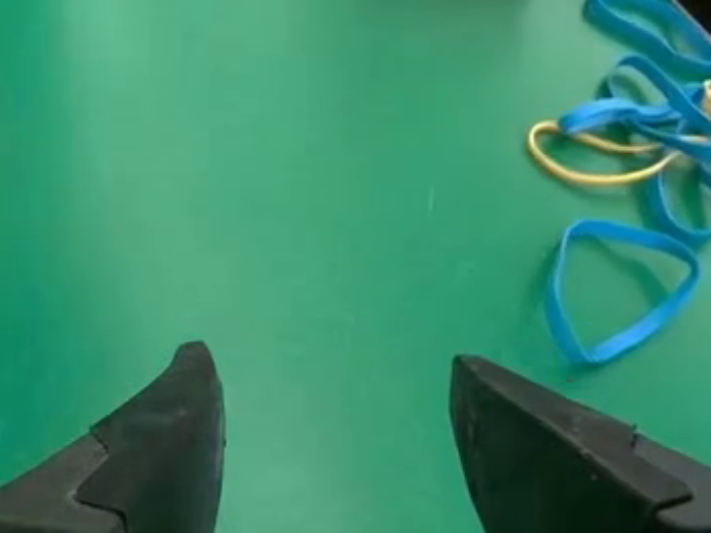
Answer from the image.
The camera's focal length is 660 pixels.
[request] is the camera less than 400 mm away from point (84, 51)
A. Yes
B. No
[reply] A. Yes
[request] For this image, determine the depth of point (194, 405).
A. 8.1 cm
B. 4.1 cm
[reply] A. 8.1 cm
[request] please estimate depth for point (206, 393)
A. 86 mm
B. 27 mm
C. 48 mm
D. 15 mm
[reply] A. 86 mm
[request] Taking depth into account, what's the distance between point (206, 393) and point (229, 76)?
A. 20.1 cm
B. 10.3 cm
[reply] A. 20.1 cm
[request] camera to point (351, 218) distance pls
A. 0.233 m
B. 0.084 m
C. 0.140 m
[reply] A. 0.233 m
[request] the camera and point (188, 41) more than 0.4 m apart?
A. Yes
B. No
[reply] B. No
